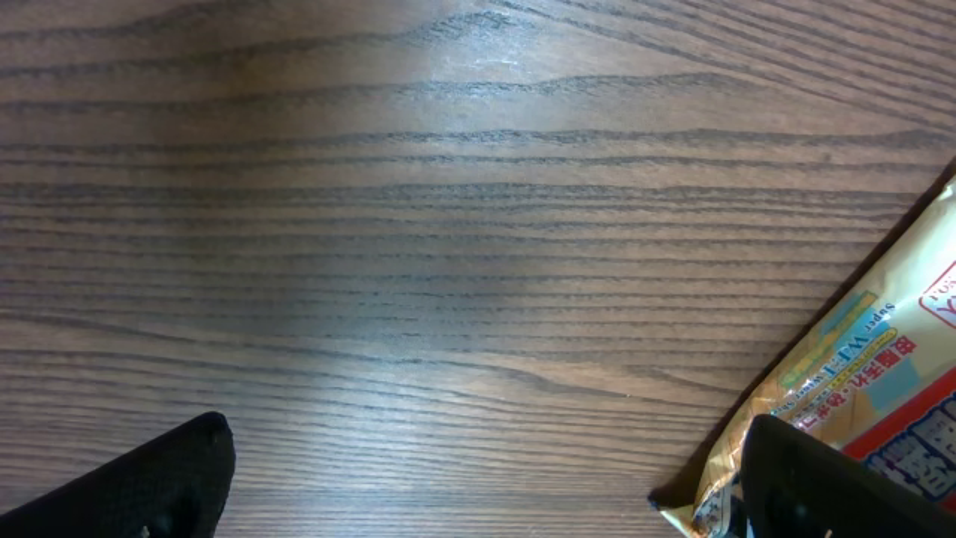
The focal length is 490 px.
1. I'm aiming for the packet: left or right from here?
right
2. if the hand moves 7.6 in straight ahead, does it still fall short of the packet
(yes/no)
No
